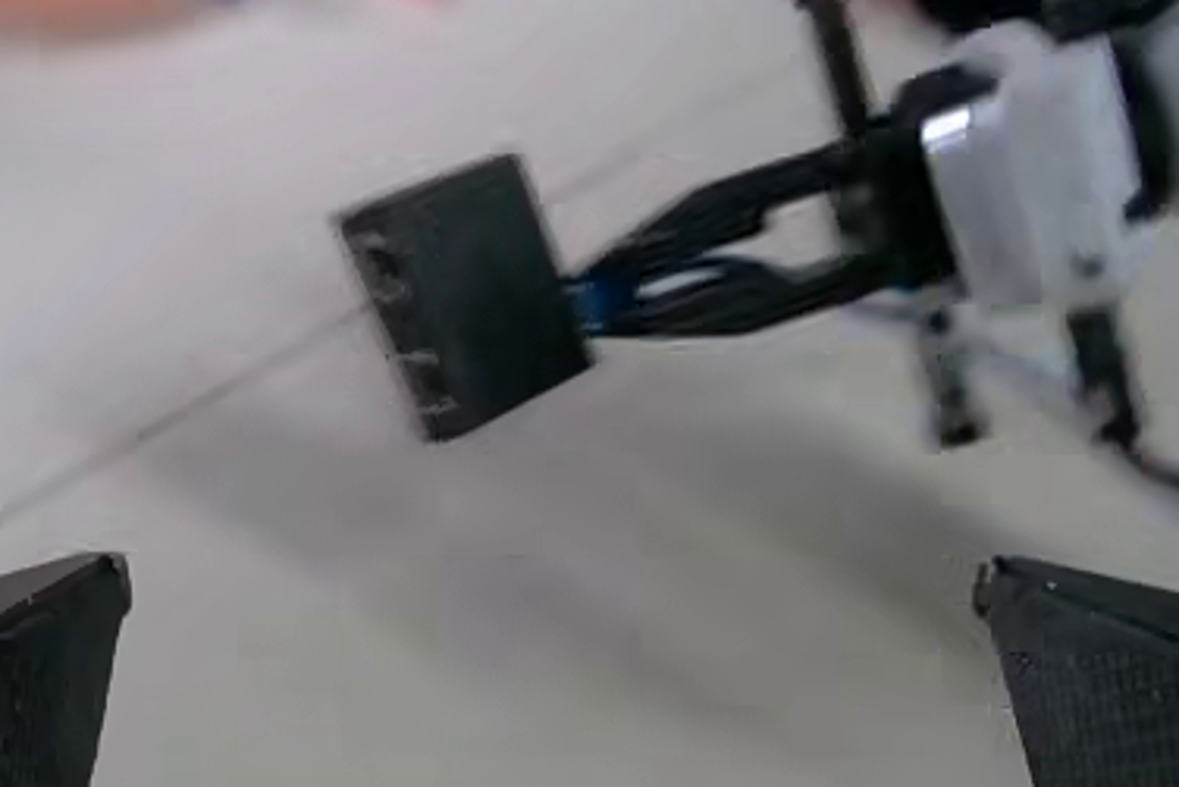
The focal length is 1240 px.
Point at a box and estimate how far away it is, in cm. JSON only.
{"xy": [465, 293], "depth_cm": 29.0}
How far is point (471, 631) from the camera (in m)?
0.279
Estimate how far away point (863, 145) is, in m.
0.287
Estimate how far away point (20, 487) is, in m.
0.283
